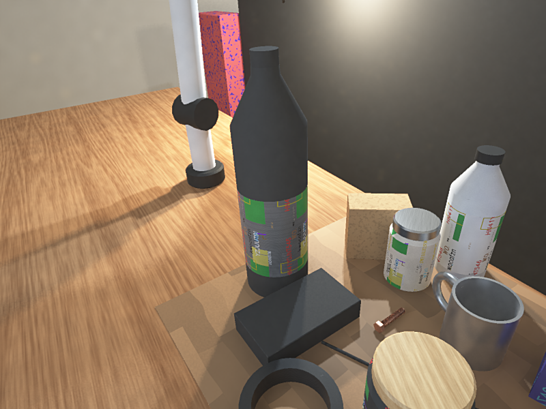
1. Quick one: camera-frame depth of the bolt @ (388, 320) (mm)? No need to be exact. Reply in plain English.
I'd say 450 mm.
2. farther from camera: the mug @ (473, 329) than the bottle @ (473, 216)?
No
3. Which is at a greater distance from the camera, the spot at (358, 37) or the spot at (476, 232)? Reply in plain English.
It's the spot at (358, 37).
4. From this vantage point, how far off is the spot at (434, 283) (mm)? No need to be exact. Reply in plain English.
454 mm from the camera.
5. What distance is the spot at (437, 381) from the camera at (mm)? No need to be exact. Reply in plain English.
It's about 265 mm away.
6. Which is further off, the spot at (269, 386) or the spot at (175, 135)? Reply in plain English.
Looks like the spot at (175, 135).
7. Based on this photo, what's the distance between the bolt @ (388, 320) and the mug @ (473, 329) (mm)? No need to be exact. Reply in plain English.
It's about 99 mm.
